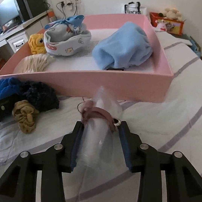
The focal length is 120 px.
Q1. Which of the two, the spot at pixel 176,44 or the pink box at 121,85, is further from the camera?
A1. The spot at pixel 176,44

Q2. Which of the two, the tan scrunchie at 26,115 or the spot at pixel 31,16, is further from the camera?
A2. The spot at pixel 31,16

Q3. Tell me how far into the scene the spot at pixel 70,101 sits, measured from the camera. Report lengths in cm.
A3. 15.5 centimeters

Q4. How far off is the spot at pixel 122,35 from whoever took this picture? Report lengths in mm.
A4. 148 millimeters

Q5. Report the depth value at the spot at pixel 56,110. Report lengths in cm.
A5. 15.0 centimeters

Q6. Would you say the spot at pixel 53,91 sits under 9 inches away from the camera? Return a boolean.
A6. True

